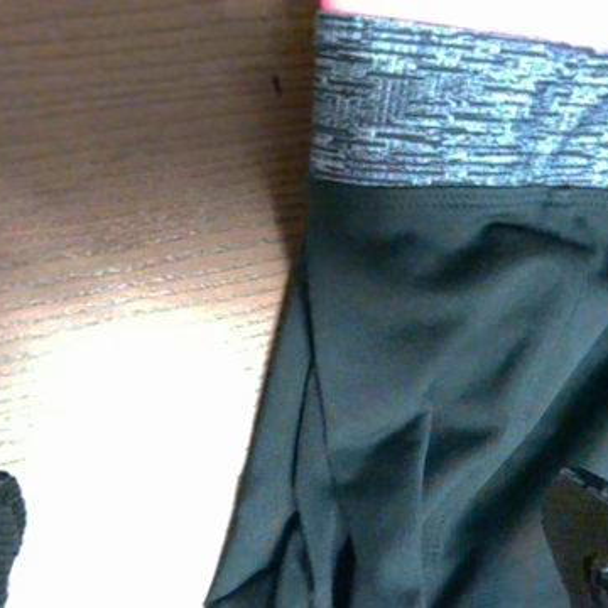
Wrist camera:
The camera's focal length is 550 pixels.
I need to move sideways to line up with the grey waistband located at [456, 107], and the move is 4.9 cm right.
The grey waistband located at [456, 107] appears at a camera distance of 15.5 cm.
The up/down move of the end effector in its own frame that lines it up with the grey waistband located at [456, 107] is 5.4 cm up.
